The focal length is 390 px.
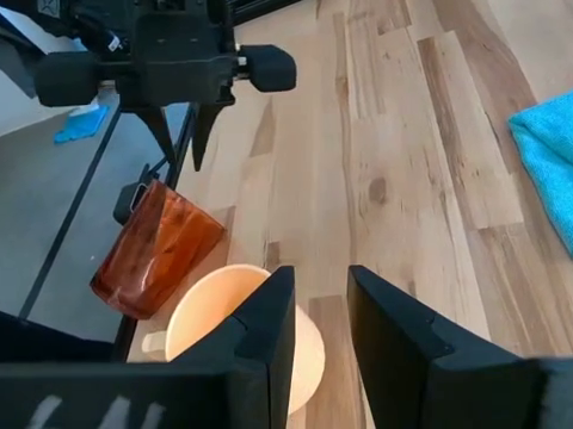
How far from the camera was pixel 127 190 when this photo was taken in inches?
17.11

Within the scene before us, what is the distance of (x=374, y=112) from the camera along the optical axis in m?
0.43

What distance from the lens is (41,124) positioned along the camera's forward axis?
10.165ft

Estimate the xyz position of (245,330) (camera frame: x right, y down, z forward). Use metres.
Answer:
(-0.007, 0.020, 0.067)

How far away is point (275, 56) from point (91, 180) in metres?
2.35

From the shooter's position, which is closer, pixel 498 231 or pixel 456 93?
pixel 498 231

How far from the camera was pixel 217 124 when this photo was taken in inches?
21.39

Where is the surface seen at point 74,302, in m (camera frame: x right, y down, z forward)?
(-0.983, 0.408, 1.791)

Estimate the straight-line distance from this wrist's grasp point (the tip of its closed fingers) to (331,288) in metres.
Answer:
0.22

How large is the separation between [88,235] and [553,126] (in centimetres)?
212.8

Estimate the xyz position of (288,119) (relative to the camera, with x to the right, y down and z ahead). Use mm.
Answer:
(3, -119, 486)

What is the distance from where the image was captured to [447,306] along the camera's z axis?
11.13 inches

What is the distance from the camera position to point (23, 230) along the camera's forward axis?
7.591 feet

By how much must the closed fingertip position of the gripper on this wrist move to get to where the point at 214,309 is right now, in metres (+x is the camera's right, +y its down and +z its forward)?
(-0.062, 0.047, 0.161)

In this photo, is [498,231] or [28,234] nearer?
[498,231]

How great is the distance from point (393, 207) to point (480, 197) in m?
0.07

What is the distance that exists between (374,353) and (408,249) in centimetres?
25.0

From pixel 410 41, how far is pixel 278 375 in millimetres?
508

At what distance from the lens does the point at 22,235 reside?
7.529ft

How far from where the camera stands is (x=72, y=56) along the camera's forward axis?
0.769 feet

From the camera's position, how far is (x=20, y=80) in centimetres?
258.0

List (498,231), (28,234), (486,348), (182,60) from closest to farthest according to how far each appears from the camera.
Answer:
(486,348)
(182,60)
(498,231)
(28,234)

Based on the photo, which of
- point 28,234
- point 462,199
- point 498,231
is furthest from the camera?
point 28,234

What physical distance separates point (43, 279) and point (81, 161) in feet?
2.83

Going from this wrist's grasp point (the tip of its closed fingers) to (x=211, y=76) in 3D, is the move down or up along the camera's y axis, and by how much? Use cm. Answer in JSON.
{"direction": "up", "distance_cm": 10.3}

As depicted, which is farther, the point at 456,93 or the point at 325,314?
the point at 456,93

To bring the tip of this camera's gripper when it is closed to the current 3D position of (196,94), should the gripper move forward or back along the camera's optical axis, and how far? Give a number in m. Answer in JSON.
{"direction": "forward", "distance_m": 0.134}
